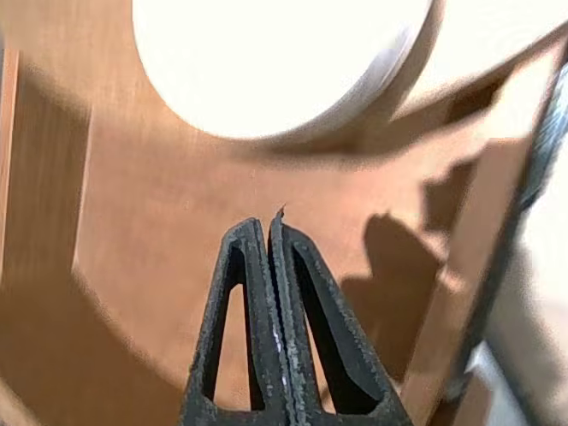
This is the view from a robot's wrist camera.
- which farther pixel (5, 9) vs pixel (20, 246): pixel (20, 246)
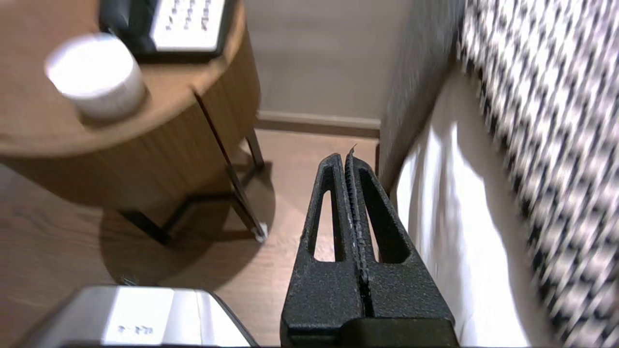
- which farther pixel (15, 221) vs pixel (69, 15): pixel (15, 221)
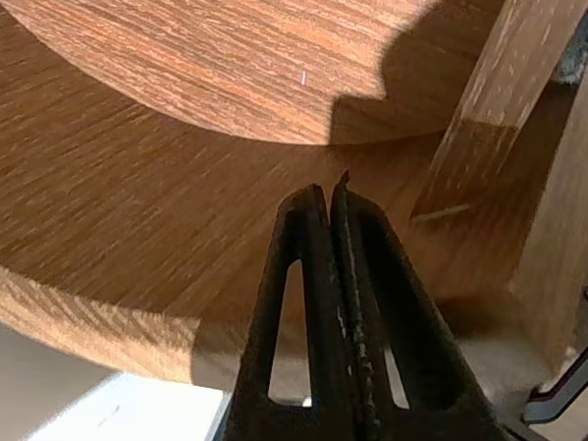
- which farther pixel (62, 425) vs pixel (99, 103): pixel (99, 103)
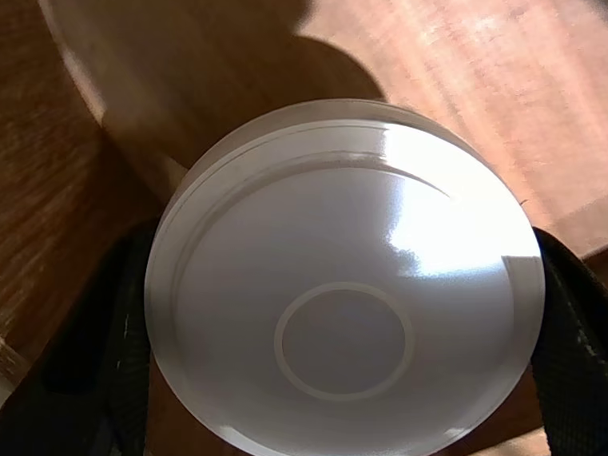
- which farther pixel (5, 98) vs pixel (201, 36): pixel (201, 36)
